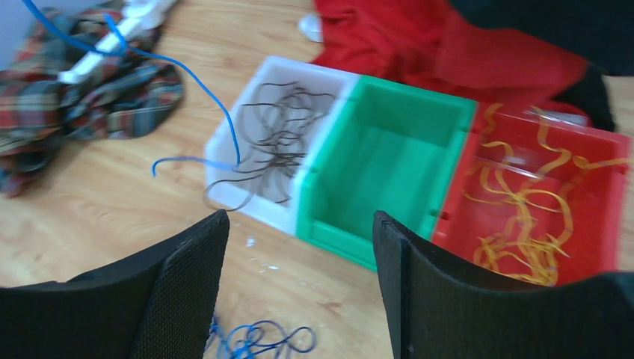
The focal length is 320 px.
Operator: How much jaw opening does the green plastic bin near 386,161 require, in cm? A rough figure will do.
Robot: About 12 centimeters, judging by the image.
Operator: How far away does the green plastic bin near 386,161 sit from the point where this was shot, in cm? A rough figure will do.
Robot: Its depth is about 38 centimeters.
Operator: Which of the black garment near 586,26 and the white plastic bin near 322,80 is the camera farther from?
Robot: Farther: the white plastic bin
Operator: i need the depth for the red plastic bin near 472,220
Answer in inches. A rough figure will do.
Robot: About 13 inches from the camera.
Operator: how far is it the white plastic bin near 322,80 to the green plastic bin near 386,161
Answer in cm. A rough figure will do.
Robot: Straight line: 12 centimeters.
